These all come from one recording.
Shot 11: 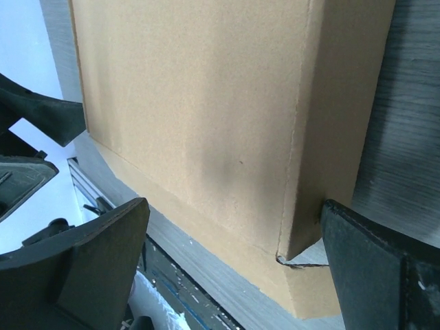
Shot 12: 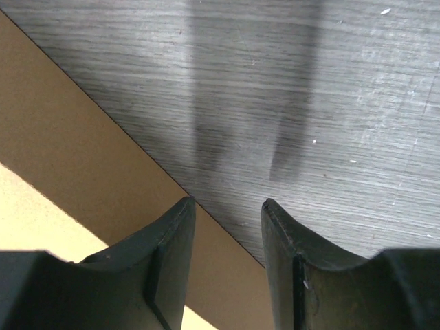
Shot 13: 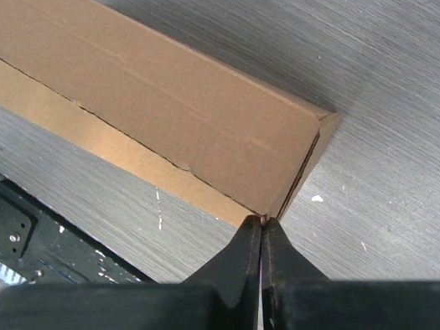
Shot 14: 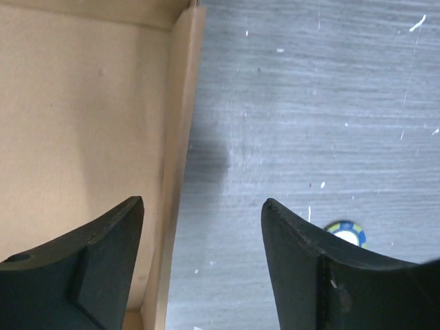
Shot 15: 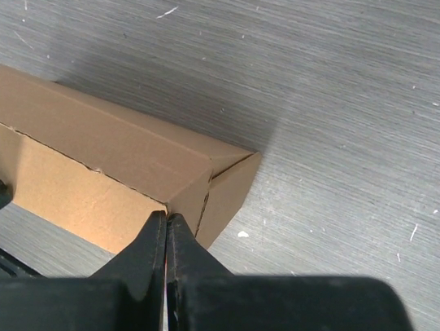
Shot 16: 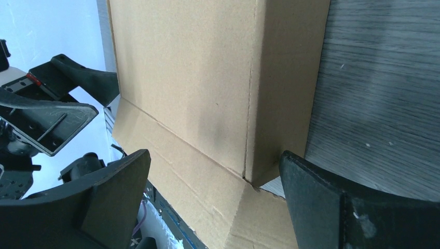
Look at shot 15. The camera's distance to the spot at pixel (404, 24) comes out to 31.3 centimetres.
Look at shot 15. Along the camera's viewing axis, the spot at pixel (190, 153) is 18.0 centimetres out.
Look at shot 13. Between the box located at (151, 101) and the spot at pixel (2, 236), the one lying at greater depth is the spot at pixel (2, 236).
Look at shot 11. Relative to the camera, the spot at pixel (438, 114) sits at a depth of 13.3 centimetres.
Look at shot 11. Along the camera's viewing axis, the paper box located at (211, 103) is 15.2 centimetres out.
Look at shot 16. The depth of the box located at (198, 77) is 15.9 centimetres.
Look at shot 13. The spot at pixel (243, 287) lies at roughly 7.6 centimetres from the camera.
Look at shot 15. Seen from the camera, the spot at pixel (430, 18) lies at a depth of 30.9 centimetres.
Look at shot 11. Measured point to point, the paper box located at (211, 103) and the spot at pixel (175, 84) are 3.4 centimetres apart.
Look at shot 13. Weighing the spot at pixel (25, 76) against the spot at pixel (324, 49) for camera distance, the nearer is the spot at pixel (25, 76).
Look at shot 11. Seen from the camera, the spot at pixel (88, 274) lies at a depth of 9.3 centimetres.
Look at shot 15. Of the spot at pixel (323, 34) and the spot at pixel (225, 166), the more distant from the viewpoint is the spot at pixel (323, 34).
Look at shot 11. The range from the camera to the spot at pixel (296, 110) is 11.3 centimetres.
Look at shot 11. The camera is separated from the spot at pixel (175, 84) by 17.4 centimetres.
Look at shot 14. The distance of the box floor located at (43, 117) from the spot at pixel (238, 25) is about 11.8 centimetres.
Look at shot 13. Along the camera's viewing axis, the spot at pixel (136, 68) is 20.3 centimetres out.
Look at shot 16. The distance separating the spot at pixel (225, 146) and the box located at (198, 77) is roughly 5.3 centimetres.
